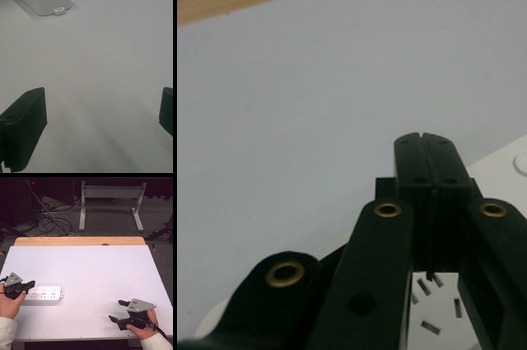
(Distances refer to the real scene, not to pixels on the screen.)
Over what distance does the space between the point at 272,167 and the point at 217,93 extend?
0.093m

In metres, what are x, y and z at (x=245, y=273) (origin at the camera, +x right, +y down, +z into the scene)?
(-0.056, 0.052, 0.178)

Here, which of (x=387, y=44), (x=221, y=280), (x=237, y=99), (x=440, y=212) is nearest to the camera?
(x=440, y=212)

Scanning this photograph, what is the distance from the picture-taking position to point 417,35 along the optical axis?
0.296 meters

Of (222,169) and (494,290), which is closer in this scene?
(494,290)

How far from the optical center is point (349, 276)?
0.058m

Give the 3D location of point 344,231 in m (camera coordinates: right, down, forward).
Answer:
(-0.004, 0.032, 0.185)

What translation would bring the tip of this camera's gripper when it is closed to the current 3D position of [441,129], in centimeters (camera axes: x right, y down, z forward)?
(3.9, -3.5, 11.4)

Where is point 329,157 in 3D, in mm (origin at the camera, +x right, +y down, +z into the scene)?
(-14, -12, 218)

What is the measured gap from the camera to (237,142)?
0.234 meters

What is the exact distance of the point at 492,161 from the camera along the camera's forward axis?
16.4 cm

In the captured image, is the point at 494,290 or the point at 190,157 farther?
the point at 190,157

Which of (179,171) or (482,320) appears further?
(179,171)

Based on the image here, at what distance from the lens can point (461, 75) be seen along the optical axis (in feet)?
0.841

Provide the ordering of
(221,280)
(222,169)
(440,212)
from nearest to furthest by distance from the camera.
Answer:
(440,212)
(221,280)
(222,169)

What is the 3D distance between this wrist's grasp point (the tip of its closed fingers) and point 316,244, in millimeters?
94

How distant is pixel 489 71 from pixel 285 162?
0.604 feet

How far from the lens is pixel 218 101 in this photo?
0.858 feet

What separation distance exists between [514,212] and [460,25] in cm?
28.6

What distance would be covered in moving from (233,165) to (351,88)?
0.106 metres

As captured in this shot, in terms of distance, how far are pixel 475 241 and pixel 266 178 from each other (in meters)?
0.164

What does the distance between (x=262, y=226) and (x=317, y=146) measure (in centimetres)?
6.5

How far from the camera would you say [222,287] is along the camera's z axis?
0.175 m

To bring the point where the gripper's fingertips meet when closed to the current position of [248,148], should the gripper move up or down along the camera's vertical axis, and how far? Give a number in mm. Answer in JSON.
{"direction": "up", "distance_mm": 21}

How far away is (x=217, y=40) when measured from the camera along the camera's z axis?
0.313 m

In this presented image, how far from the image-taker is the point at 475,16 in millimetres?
308

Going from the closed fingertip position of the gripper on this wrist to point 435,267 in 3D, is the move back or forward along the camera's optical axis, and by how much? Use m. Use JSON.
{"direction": "back", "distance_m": 0.021}
